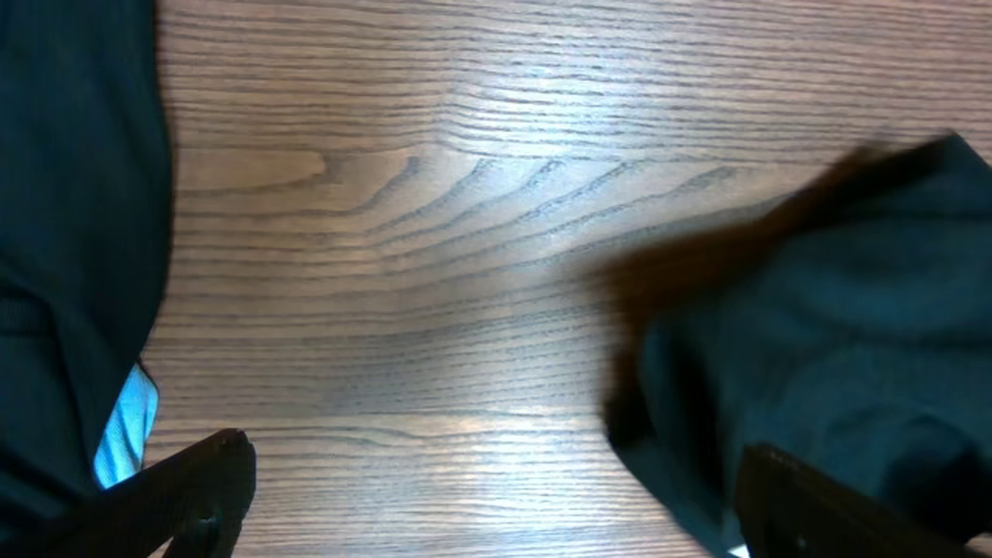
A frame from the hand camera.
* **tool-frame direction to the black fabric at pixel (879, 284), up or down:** down
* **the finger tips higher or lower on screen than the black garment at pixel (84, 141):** lower
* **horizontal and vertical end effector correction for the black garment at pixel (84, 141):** left 155 millimeters, up 37 millimeters
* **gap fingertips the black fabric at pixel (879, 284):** 229 millimeters
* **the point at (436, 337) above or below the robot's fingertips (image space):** above
